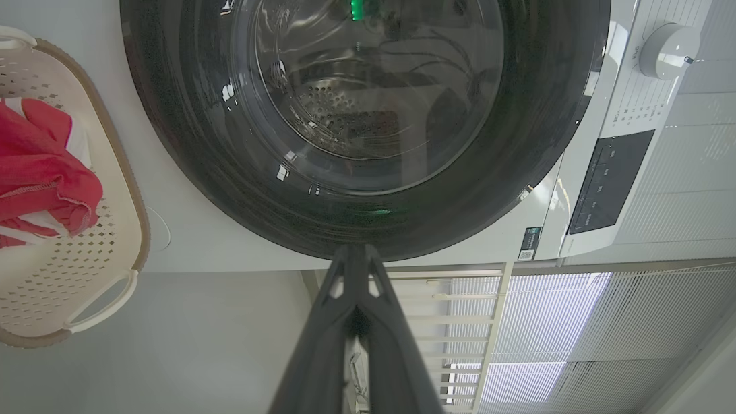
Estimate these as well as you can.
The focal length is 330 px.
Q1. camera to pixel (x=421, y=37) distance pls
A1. Roughly 14.5 inches.

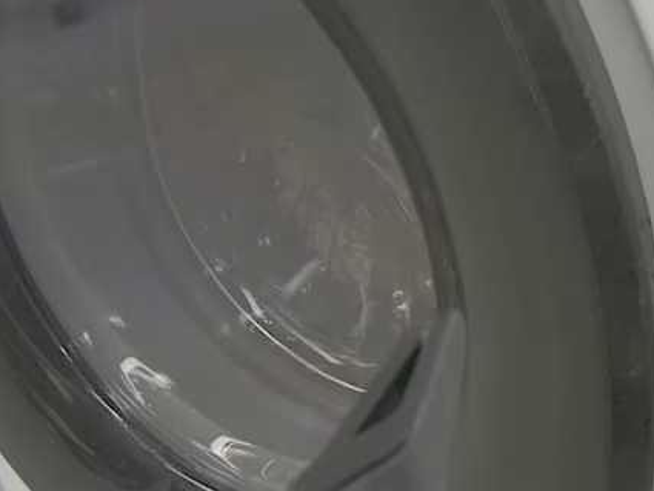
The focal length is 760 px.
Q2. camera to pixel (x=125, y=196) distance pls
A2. Roughly 18.1 inches.

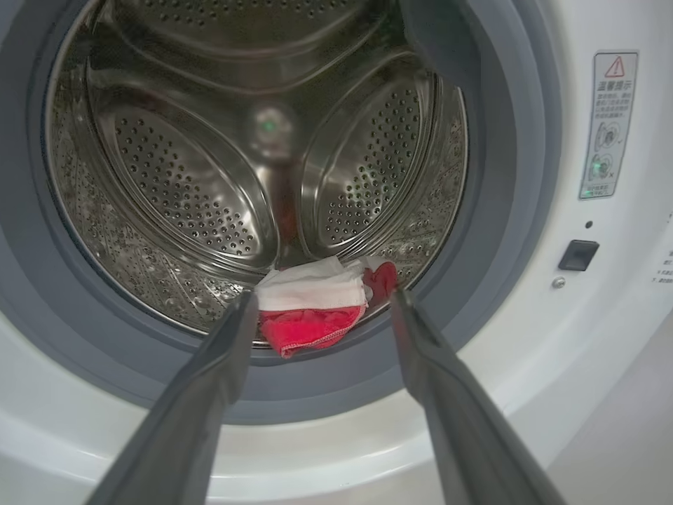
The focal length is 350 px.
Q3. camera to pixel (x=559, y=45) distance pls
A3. Roughly 6.1 inches.

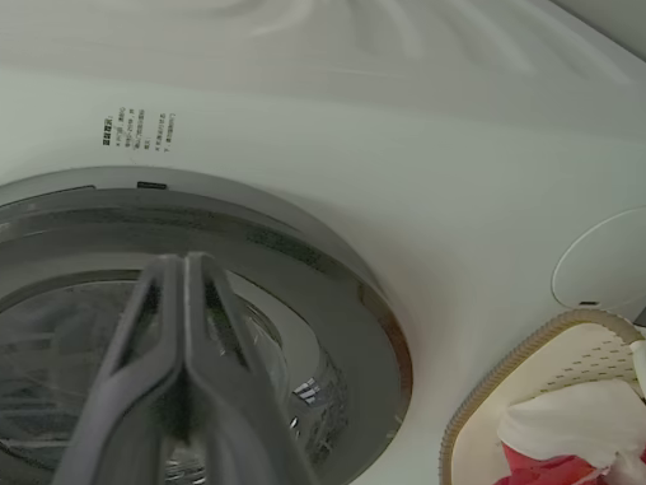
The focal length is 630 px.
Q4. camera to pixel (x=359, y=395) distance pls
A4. Roughly 22.0 inches.

